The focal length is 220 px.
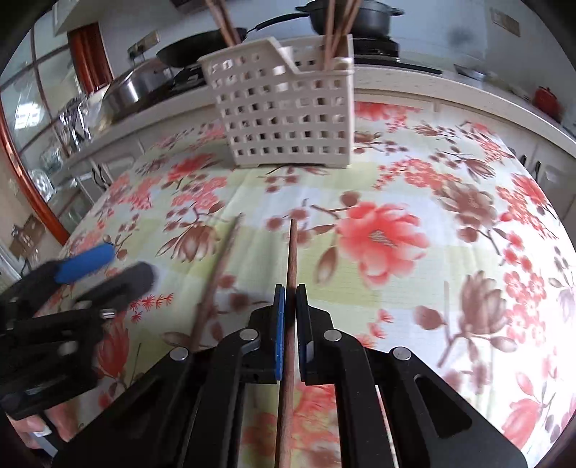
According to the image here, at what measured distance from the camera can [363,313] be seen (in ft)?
0.417

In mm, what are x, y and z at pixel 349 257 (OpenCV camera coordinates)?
(43, 14, 156)

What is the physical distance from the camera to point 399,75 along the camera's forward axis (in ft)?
0.823

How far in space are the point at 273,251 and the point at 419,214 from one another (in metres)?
0.132

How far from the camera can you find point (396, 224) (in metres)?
0.169

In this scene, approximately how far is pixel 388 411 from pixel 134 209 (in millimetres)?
347

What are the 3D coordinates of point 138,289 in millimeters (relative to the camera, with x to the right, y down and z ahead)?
(-81, 28, 97)

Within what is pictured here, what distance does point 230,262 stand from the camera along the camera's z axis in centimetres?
17.0

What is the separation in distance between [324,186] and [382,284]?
11.6cm

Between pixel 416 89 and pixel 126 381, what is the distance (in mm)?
509

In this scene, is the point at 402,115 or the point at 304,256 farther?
the point at 402,115

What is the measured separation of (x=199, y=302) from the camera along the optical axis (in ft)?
0.492

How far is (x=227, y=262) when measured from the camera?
0.171 metres

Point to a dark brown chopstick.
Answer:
(292,252)

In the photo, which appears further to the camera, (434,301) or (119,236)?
(119,236)

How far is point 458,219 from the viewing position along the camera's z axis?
0.525ft

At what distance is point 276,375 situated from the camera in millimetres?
67

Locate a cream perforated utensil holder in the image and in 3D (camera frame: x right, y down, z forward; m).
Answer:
(288, 115), at (-0.001, -0.122, 0.197)

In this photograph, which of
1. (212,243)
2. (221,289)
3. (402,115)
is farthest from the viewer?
(402,115)
